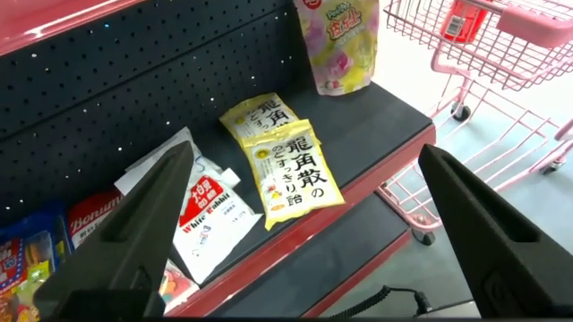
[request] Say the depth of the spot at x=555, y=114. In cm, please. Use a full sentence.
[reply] The z-distance from the camera to the spot at x=555, y=114 is 122.4 cm.
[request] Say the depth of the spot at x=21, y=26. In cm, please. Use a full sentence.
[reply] The z-distance from the camera to the spot at x=21, y=26 is 12.9 cm.
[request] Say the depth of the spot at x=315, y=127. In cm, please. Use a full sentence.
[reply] The z-distance from the camera to the spot at x=315, y=127 is 59.7 cm.
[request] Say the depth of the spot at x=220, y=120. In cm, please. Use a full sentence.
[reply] The z-distance from the camera to the spot at x=220, y=120 is 62.7 cm.
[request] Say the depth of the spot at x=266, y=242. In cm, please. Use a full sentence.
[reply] The z-distance from the camera to the spot at x=266, y=242 is 47.1 cm.
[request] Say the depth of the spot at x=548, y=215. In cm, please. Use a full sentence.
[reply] The z-distance from the camera to the spot at x=548, y=215 is 96.8 cm.
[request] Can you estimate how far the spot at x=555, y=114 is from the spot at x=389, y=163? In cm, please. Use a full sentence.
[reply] A string stretched from the spot at x=389, y=163 to the spot at x=555, y=114 would measure 116.4 cm.
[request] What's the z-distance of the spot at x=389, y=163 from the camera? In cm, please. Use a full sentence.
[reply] Measured from the camera, the spot at x=389, y=163 is 54.8 cm away.
